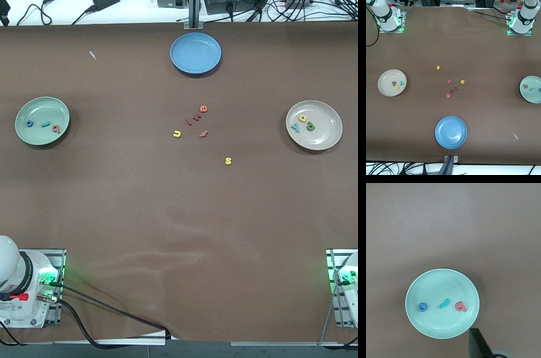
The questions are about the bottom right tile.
the plate @ <436, 328> left/right of gripper - Right.
the plate @ <436, 328> z-depth - 526 mm.
